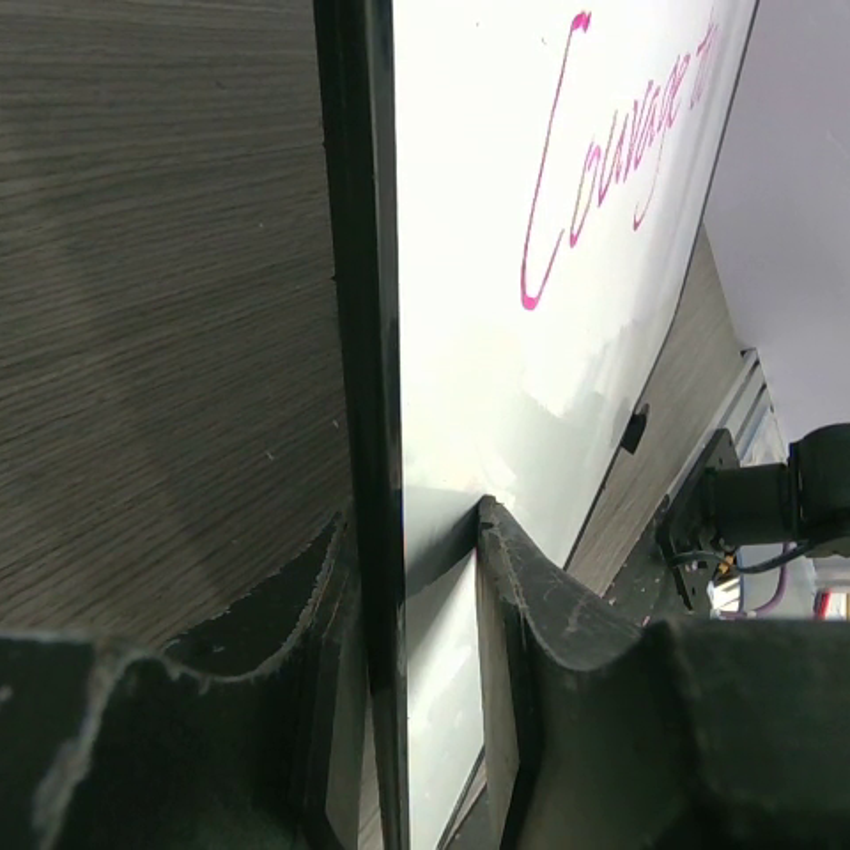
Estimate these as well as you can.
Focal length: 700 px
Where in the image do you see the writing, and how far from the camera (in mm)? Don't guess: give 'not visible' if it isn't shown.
(604, 160), 162 mm
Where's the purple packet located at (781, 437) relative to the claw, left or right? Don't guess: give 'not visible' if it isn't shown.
not visible
